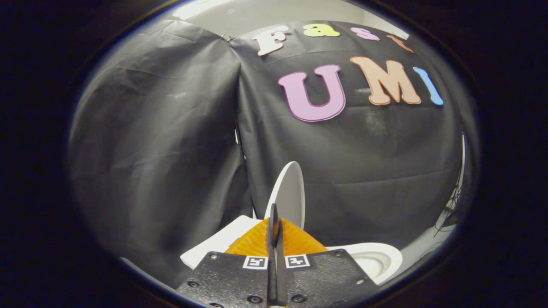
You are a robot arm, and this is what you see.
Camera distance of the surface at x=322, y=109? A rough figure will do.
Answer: Approximately 52 cm.
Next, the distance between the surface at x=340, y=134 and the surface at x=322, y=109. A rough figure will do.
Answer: Looks like 14 cm.
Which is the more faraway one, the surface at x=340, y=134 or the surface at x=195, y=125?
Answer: That would be the surface at x=340, y=134.
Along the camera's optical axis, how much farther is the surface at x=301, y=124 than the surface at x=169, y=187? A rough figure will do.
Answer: Roughly 25 cm.
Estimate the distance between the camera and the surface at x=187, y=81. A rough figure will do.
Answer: About 37 cm from the camera.
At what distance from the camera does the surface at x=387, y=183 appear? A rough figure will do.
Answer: The surface at x=387, y=183 sits about 42 cm away.
